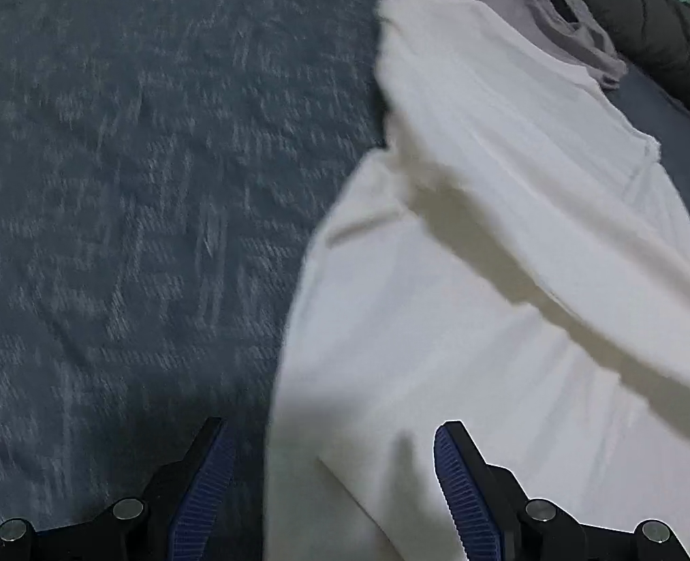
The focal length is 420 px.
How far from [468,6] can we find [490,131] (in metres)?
0.165

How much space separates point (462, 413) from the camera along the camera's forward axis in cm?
13.9

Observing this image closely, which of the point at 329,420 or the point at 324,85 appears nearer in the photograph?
the point at 329,420

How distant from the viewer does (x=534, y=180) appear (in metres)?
0.212

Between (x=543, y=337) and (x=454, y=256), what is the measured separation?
55 mm

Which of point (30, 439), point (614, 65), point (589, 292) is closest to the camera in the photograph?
point (30, 439)

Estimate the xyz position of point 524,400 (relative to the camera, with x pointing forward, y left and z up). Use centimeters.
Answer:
(15.2, -7.2, -4.7)

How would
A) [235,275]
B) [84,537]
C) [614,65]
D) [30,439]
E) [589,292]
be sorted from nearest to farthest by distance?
[84,537]
[30,439]
[235,275]
[589,292]
[614,65]

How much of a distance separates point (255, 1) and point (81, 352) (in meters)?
0.219

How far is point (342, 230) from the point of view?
0.151 m

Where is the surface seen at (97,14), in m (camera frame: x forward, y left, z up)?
(0.158, 0.126, 0.143)

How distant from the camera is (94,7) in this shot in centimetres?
15.9

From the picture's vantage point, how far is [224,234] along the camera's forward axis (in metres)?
0.136

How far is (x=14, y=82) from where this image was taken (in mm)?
123

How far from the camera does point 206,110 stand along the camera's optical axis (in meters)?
0.157

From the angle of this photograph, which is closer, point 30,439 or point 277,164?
point 30,439

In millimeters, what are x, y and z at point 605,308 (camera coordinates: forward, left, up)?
(189, -137, -12)

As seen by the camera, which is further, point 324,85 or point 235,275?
point 324,85

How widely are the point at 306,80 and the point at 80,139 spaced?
11.0 cm

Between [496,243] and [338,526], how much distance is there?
0.134 metres

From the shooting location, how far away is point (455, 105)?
8.26 inches

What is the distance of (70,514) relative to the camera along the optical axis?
8.3cm

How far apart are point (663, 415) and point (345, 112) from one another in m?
0.251
